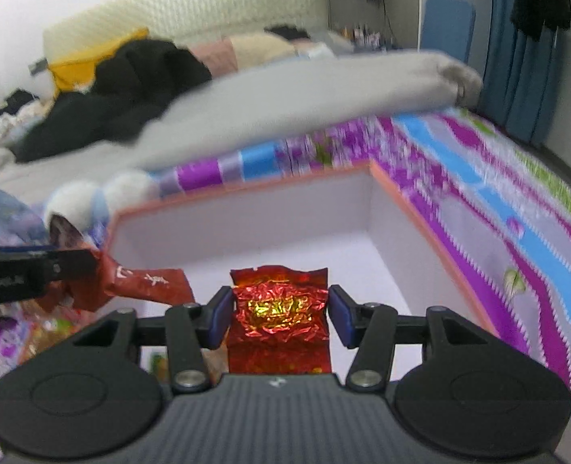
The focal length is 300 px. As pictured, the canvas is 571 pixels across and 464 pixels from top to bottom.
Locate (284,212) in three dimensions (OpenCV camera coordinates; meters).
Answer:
(-0.002, -0.025, 0.381)

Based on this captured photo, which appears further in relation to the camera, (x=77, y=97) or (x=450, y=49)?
(x=450, y=49)

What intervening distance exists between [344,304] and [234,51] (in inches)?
43.12

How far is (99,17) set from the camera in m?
1.133

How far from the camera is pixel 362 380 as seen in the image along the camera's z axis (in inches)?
2.24

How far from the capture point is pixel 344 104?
61.5cm

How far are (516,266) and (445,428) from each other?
382 millimetres

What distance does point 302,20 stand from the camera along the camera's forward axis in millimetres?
1502

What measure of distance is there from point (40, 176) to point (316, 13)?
1.739 m

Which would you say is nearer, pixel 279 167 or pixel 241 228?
pixel 241 228

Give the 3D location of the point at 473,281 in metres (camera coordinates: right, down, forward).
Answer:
(0.238, 0.065, 0.324)

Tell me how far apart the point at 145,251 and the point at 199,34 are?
1.579 meters

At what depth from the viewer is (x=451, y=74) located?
71.2cm

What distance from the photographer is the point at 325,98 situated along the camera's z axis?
0.628 m

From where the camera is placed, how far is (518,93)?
1422mm

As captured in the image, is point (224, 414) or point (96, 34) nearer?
point (224, 414)

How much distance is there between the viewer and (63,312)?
34.1 centimetres
